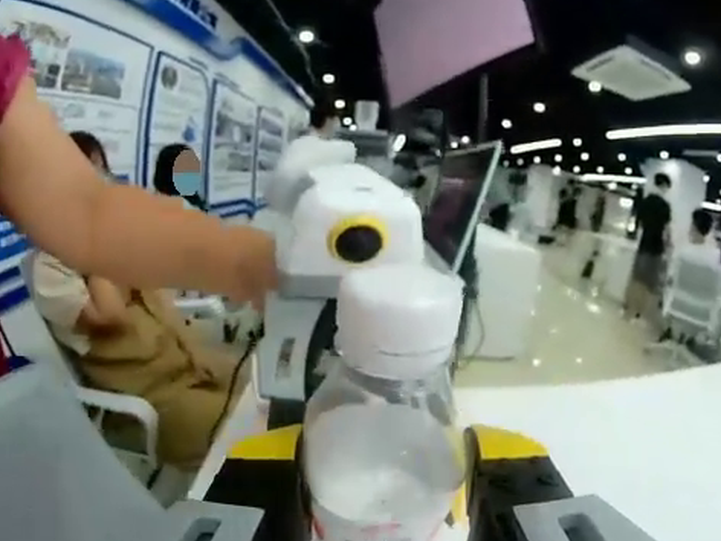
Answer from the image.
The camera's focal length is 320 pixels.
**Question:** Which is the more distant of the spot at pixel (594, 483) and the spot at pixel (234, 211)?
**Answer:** It's the spot at pixel (234, 211).

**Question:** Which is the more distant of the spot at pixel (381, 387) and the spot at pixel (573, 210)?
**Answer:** It's the spot at pixel (573, 210).

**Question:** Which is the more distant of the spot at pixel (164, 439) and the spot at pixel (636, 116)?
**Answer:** It's the spot at pixel (636, 116).

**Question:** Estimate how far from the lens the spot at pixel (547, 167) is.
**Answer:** Somewhere near 4.3 metres.

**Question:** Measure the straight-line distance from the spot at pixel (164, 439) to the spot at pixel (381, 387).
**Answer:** Estimated: 0.8 metres.

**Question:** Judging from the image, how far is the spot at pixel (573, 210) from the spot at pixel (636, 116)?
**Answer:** That's roughly 1.9 metres.

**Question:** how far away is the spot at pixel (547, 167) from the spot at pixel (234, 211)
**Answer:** Looks like 4.4 metres.

